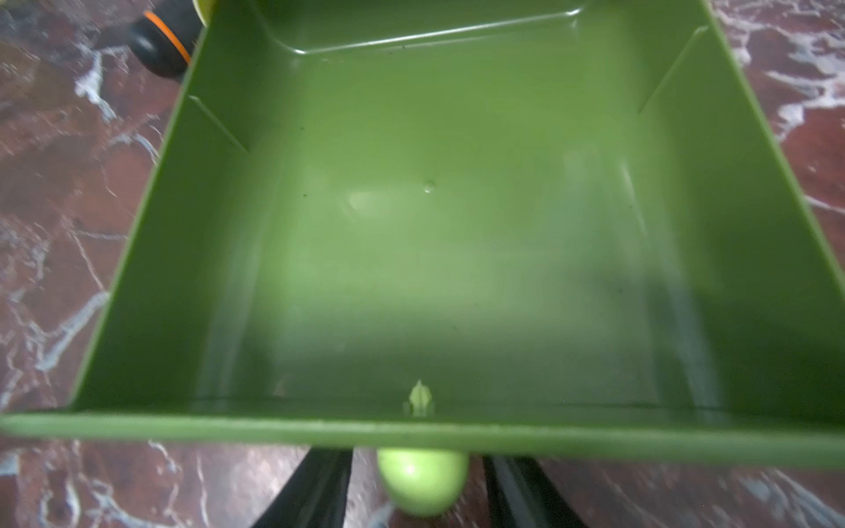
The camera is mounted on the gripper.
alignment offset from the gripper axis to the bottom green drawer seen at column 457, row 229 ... 1.7 centimetres to the right / 4.1 centimetres up.
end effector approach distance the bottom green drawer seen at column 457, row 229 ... 5.9 centimetres.
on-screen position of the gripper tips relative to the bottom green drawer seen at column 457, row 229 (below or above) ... Below.
